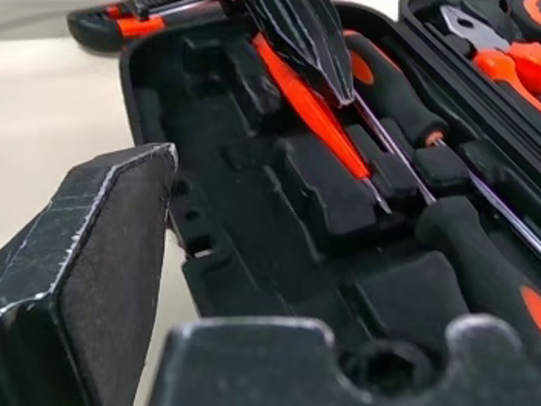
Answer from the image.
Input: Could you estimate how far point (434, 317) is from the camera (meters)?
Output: About 0.188 m.
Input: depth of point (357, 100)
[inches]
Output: Its depth is about 10.4 in.
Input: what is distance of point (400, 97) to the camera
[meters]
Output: About 0.264 m.
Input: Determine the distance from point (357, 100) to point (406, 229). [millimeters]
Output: About 66 mm, straight-line.
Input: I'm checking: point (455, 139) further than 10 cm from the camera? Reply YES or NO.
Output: YES
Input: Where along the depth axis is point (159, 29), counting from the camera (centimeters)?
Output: 28.3 cm.
